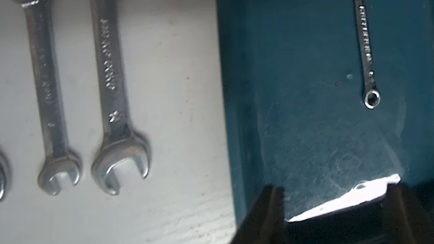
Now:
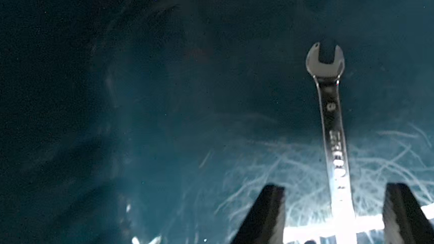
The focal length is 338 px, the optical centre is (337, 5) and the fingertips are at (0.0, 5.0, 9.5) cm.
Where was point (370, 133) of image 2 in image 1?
[379, 12]
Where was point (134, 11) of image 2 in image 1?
out of view
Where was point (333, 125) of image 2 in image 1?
[361, 4]
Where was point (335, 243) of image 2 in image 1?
[362, 69]
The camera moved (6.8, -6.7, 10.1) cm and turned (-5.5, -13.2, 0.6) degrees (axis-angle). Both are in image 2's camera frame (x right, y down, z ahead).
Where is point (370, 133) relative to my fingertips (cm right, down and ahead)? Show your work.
Match in image 1: (379, 12)
Lens distortion: small
With the camera's turn undone = (379, 12) rotated by (5.5, 13.2, -0.6) degrees = (462, -22)
Shift in y = -22 - 133 = -155 px
Pixels from centre = -22 - 5 = -27 px
Depth = (focal length · move down - pixels from centre · move ahead) / shift = (338 · (-6.7) - (-27) · 10.1) / (-155) = (-2264.6 - (-272.7)) / (-155) = -1991.9 / (-155) = 12.9 cm
Right of the camera ≈ 1.2 cm
Down from the camera ≈ 4.5 cm
From the fingertips = (right, down, depth) - fingertips = (1.2, 4.5, 12.9) - (0.0, 5.0, 9.5) = (1.2, -0.5, 3.4) cm
Would the fingertips close on that exact spot? no
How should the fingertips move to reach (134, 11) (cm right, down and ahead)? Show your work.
Match in image 1: out of view, so can't triangulate
Estimated depth ≈ 12.4 cm
Right of the camera = (x - centre x) · depth / focal length = (134 - 337) · 12.4 / 338 = -7.4 cm
Down from the camera = (y - centre y) · depth / focal length = (11 - 5) · 12.4 / 338 = 0.2 cm
From the fingertips = (right, down, depth) - fingertips = (-7.4, 0.2, 12.4) - (0.0, 5.0, 9.5) = (-7.4, -4.8, 2.9) cm
Would the fingertips close on that exact spot? no
